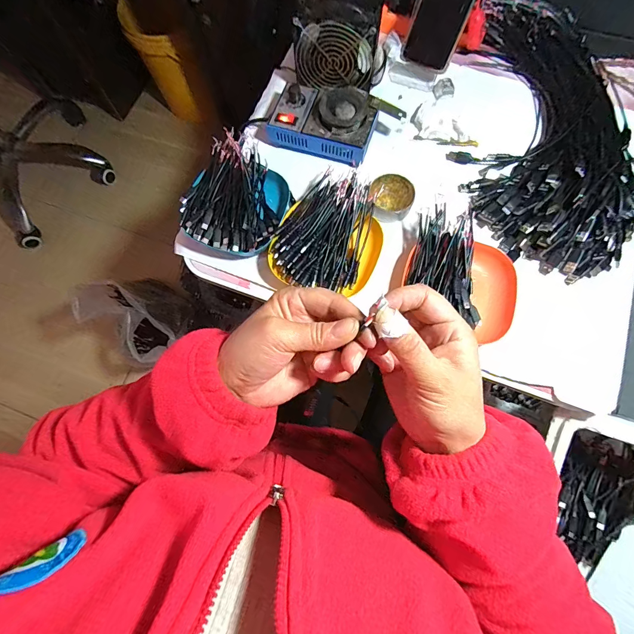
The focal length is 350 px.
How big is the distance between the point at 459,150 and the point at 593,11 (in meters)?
0.307

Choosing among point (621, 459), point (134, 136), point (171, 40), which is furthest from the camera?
point (134, 136)

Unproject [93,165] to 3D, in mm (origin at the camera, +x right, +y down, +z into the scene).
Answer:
(-739, -500, 1157)

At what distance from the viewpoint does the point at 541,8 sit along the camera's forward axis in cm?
54.6

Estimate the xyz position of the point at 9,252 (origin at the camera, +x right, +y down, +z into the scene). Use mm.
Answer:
(-974, -205, 1109)

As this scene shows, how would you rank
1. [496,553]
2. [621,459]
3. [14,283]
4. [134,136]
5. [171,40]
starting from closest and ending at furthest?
1. [496,553]
2. [621,459]
3. [171,40]
4. [14,283]
5. [134,136]

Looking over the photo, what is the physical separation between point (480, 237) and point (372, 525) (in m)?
0.403

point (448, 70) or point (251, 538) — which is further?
point (448, 70)

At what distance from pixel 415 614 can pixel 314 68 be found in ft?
2.129

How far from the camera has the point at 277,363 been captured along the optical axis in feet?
0.803

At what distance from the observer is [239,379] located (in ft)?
0.817

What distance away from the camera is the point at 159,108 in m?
1.272

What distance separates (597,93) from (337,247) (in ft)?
1.467

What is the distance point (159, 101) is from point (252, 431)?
1459 millimetres

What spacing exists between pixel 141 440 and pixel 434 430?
0.717 ft

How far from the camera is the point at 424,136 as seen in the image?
0.538m

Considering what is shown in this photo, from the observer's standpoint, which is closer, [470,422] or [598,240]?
[470,422]

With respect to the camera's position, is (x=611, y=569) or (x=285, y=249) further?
(x=611, y=569)

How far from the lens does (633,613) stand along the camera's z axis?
0.542 meters

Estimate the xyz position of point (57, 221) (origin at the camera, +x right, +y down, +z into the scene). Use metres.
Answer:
(-0.825, -0.303, 1.113)

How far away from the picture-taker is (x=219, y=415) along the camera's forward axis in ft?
0.830

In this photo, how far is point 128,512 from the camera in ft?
0.761

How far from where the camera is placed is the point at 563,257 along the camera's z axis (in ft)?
1.501
